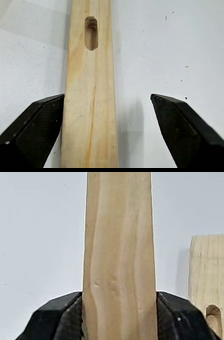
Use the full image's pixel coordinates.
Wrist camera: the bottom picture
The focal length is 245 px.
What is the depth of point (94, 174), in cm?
10.6
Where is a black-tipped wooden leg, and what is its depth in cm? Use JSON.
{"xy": [118, 243], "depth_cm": 9.8}
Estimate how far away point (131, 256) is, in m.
0.10
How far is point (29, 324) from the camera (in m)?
0.07
